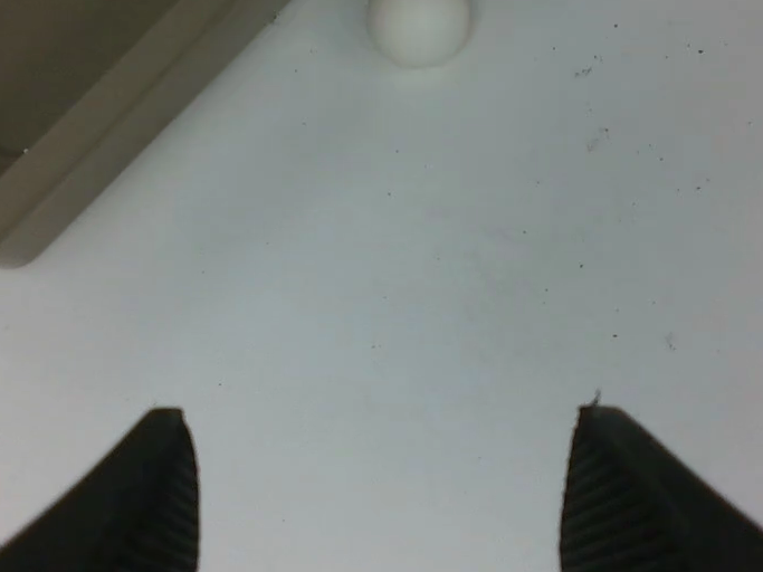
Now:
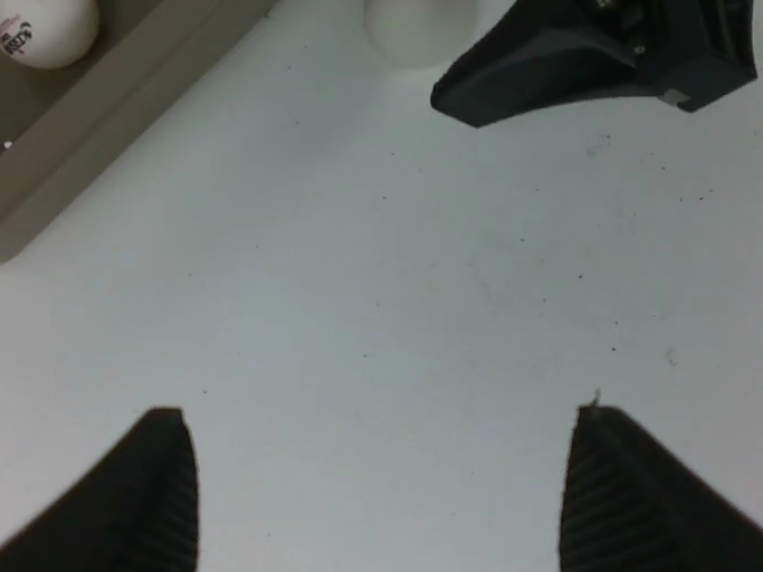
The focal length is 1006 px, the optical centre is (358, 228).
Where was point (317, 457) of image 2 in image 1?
[327, 446]
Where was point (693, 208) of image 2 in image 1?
[690, 199]
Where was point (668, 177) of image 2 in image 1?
[665, 169]
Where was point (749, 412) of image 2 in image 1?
[747, 396]
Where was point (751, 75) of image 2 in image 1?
moved
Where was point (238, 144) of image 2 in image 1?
[247, 146]
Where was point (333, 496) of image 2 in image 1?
[343, 483]
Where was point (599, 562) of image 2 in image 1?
on the gripper
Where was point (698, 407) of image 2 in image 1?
[697, 392]
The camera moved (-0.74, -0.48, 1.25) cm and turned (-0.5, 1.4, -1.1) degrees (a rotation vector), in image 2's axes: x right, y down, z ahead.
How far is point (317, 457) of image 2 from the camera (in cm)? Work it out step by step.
Same point in image 1: (327, 446)
Lens distortion: small
Corrected for the turn = (327, 446) rotated by (0.5, -1.4, 1.1) degrees = (298, 436)
Shift in y = 436 - 457 = -21 px
Pixels from centre = 436 - 228 = 208 px
Depth = (focal length * move down - pixels from centre * move ahead) / shift = (1006 * (-0.48) - 208 * 1.25) / (-21) = (-482.88 - 260) / (-21) = -742.88 / (-21) = 35.4 cm
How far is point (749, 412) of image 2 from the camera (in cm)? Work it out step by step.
Same point in image 1: (747, 396)
Lens distortion: small
Corrected for the turn = (747, 396) rotated by (0.5, -1.4, 1.1) degrees = (715, 393)
Shift in x = 715 - 749 = -34 px
Pixels from centre = 715 - 358 = 357 px
Depth = (focal length * move right - pixels from centre * move ahead) / shift = (1006 * (-0.74) - 357 * 1.25) / (-34) = (-744.44 - 446.25) / (-34) = -1190.69 / (-34) = 35.0 cm
